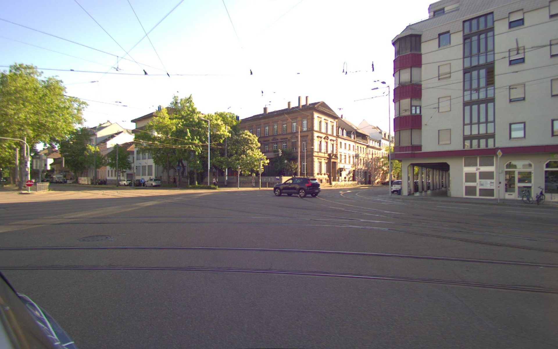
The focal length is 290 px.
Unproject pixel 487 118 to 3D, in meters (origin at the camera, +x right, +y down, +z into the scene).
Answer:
(18.76, -4.70, 25.60)

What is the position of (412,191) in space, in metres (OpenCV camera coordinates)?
(14.10, 1.76, 29.74)

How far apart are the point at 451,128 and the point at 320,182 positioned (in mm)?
12356

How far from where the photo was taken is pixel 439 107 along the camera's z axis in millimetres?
25369

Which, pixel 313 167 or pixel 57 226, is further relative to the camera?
pixel 313 167

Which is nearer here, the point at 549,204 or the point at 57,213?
the point at 57,213

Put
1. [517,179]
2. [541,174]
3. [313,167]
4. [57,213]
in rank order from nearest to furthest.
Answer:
[57,213], [541,174], [517,179], [313,167]

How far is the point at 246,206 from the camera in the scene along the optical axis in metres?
14.9

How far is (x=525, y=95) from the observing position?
70.4 feet

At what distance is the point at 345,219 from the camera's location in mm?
10121

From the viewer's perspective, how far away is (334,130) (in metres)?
65.9

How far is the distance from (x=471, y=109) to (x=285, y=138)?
41389 mm

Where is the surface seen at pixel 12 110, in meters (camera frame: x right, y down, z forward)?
(-32.05, -7.53, 35.43)

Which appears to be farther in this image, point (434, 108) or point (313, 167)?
point (313, 167)

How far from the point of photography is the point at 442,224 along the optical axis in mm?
9010

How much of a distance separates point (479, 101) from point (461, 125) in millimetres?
2119

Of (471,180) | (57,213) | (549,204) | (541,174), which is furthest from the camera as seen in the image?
(471,180)

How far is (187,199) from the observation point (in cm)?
1954

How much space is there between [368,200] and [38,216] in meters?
17.3

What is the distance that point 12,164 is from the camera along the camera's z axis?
47.5 m

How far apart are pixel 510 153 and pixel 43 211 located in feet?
97.0

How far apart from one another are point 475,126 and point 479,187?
234 inches

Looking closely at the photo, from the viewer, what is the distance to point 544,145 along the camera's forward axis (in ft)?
65.0
